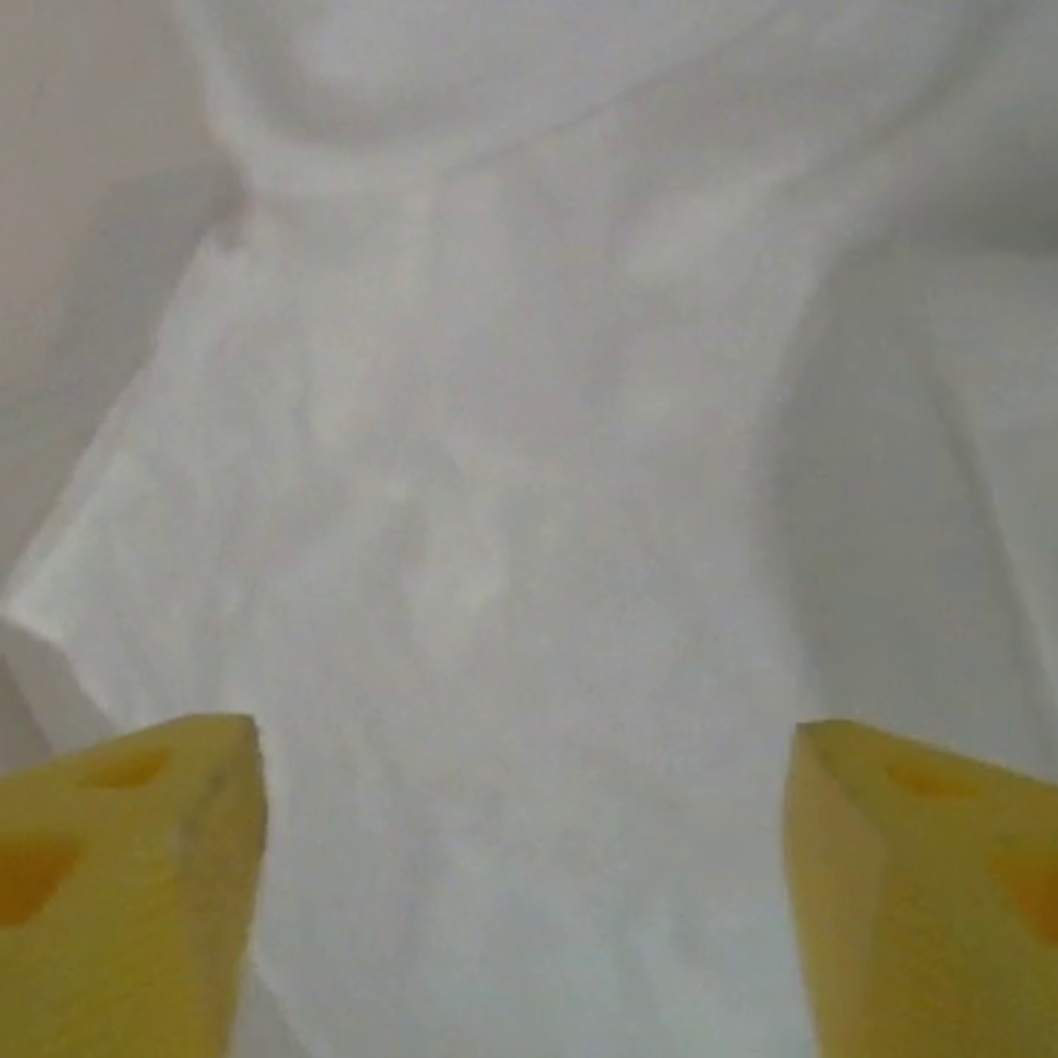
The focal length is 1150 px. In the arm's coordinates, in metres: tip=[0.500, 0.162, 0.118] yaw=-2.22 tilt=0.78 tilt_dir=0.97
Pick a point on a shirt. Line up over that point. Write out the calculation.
Shirt: pixel (546, 394)
Where the gripper would land: (1040, 356)
Gap right in the picture ≈ -0.092 m
Gap up in the picture ≈ -0.044 m
Picture right, in the arm's axes = (cos(yaw), sin(yaw)) = (cos(-2.22), sin(-2.22)) = (-0.605, -0.797)
Picture up, in the arm's axes = (-sin(yaw), cos(yaw)) = (0.797, -0.605)
Move = gap right · picture right + gap up · picture up = -0.092 · (-0.605, -0.797) + (-0.044) · (0.797, -0.605) = (0.021, 0.100) m
New position = tip + move = (0.500, 0.162) + (0.021, 0.100) = (0.521, 0.262) m
Distance to move = √(0.021² + 0.100²) = 0.102 m
Lined up before the move (within 0.02 m)? 0.102 ≥ 0.02, so no
